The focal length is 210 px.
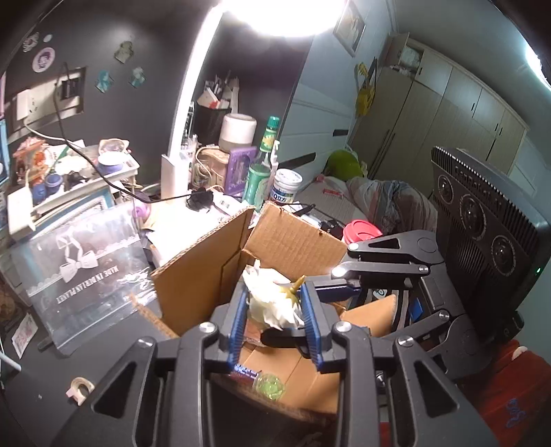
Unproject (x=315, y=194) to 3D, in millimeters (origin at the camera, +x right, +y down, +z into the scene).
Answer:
(209, -193, 1060)

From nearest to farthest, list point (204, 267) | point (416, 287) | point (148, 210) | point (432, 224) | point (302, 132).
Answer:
point (416, 287)
point (204, 267)
point (148, 210)
point (302, 132)
point (432, 224)

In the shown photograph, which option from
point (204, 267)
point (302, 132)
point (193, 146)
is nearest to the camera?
point (204, 267)

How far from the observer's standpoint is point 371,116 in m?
2.05

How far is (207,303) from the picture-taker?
0.26 meters

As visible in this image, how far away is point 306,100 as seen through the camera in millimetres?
764

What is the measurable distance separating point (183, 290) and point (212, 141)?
0.46m

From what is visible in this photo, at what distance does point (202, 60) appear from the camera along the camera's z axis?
25.2cm

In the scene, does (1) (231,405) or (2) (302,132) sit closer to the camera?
(1) (231,405)

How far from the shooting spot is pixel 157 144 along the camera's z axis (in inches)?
17.57

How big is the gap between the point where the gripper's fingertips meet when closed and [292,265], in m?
0.12

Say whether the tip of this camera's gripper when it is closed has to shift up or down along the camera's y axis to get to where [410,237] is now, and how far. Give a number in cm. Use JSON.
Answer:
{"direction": "up", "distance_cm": 3.1}

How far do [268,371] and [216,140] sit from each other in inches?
21.52

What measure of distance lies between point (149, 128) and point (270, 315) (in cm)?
51.4

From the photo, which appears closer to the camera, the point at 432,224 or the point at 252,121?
the point at 252,121

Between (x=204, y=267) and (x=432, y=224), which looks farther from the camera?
(x=432, y=224)

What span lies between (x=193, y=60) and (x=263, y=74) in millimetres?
265

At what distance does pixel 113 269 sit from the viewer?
0.824 feet

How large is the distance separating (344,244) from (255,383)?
0.684 ft

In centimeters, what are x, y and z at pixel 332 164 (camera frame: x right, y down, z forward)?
(41.2, -48.3, 140.7)

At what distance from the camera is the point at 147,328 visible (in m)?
0.25

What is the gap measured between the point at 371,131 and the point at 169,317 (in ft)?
8.80

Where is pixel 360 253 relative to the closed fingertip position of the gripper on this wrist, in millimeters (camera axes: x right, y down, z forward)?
(63, -19, 15)

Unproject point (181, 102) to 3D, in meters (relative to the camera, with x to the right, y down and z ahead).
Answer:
(-0.164, -0.228, 0.293)

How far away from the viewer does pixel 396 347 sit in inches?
2.48

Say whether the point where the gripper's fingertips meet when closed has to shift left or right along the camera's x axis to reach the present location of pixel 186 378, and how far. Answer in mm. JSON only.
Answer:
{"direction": "left", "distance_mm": 28}

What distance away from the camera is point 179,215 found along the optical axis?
16.31 inches
